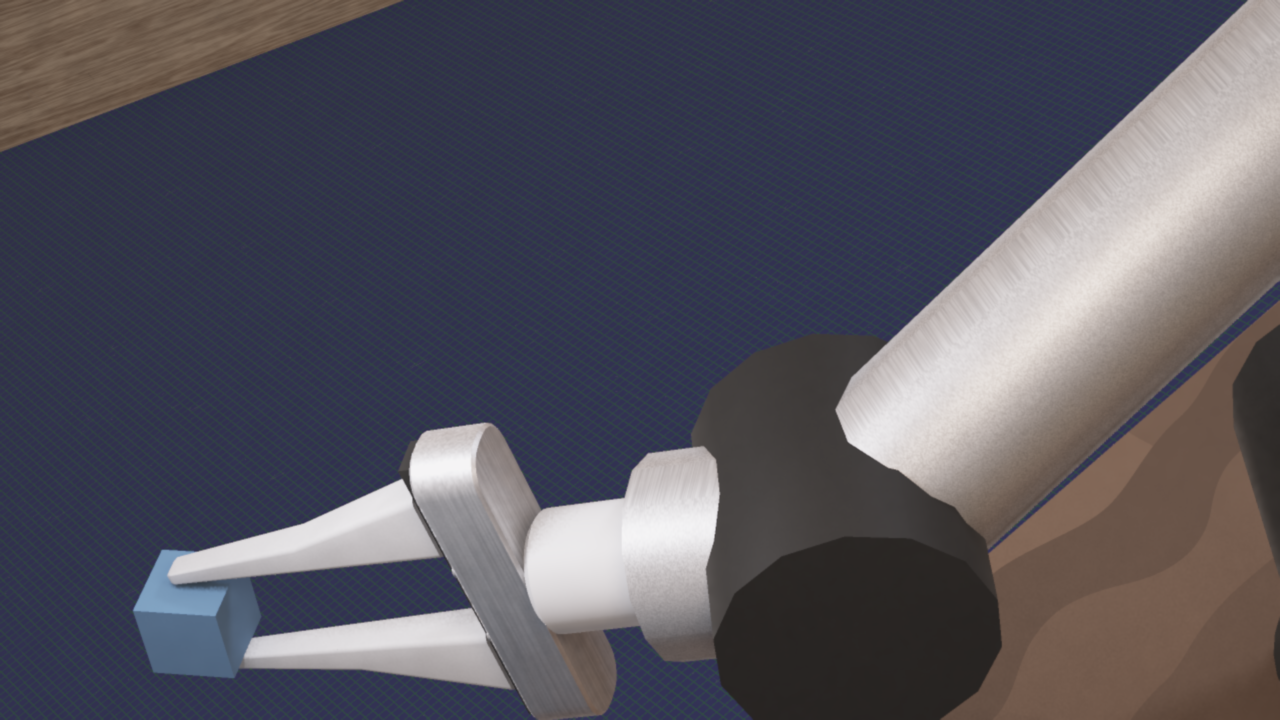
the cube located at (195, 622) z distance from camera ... 1.28 m
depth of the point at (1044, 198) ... 1.16 m
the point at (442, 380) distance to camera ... 2.95 m
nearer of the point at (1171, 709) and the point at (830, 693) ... the point at (830, 693)
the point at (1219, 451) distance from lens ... 1.51 m
